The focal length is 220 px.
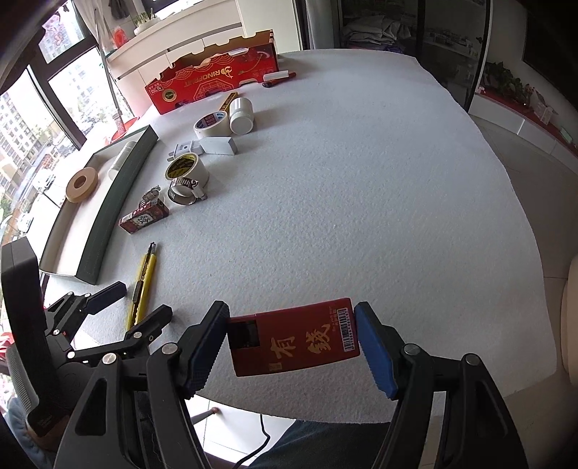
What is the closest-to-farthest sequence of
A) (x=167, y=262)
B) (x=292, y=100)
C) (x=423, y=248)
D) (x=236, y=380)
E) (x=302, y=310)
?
(x=302, y=310) → (x=236, y=380) → (x=423, y=248) → (x=167, y=262) → (x=292, y=100)

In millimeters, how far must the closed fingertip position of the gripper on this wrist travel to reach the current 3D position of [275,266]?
60

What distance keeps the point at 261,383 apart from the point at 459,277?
0.186 m

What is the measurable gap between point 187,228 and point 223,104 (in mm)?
255

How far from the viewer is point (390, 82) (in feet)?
1.046

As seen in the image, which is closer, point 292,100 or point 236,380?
point 236,380

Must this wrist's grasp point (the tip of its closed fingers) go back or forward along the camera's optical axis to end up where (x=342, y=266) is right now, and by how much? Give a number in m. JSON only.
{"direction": "forward", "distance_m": 0.047}

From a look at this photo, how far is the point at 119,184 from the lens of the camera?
0.250m

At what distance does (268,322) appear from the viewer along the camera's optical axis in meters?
0.108

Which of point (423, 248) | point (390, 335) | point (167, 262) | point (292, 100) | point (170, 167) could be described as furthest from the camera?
point (292, 100)

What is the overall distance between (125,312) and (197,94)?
442 millimetres

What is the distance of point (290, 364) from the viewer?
10.2 cm

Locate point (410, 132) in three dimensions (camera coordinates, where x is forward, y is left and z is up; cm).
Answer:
(24.1, -16.0, 15.4)

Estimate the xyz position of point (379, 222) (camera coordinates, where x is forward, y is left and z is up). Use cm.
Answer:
(18.9, -7.9, 2.1)

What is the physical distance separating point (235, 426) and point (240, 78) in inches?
38.56

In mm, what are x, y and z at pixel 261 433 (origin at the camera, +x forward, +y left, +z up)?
(536, 98, -615)

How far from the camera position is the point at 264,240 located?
0.197 meters

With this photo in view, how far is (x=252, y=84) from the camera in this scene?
1.219ft

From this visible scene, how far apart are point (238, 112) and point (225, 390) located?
31.5 centimetres

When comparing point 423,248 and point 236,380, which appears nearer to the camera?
point 236,380

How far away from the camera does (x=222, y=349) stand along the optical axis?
15.9 cm

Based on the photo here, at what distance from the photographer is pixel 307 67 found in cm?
38.3

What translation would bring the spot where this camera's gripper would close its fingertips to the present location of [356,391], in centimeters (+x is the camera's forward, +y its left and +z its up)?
(0.1, -4.5, -6.8)

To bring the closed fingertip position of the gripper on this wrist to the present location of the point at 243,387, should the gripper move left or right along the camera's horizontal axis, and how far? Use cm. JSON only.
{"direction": "left", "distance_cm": 3.8}

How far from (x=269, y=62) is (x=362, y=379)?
1.661ft

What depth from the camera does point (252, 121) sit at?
263 mm

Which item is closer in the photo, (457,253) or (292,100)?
(457,253)
